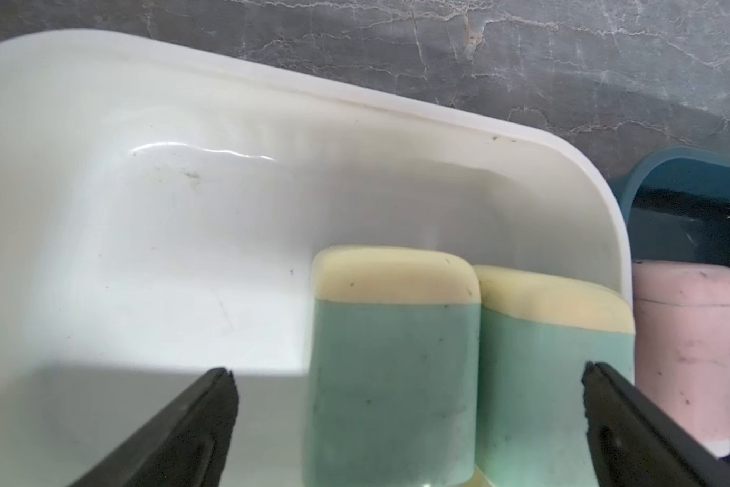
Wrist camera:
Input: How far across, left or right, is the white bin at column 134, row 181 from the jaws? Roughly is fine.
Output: 125 millimeters left.
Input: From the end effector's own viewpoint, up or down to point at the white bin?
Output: Up in the wrist-cam view.
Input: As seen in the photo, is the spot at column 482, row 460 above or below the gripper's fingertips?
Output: In the photo, the spot at column 482, row 460 is below the gripper's fingertips.
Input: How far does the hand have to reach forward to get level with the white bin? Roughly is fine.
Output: Something like 83 millimeters.
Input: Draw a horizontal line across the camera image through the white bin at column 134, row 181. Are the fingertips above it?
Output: No.
